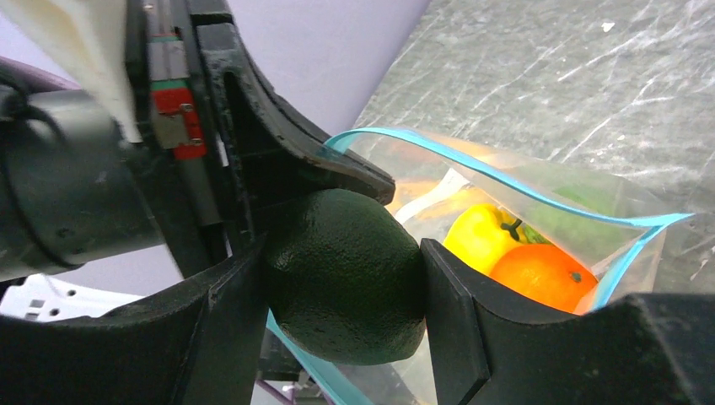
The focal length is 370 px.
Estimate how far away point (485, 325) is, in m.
0.073
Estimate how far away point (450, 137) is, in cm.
47.4
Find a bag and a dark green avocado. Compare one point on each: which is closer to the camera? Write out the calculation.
Bag: at (602, 202), depth ≈ 31.3 cm
Dark green avocado: at (343, 274), depth ≈ 11.4 cm
Compare the depths: 11.4 < 31.3
Answer: dark green avocado
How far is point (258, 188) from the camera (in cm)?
14.0
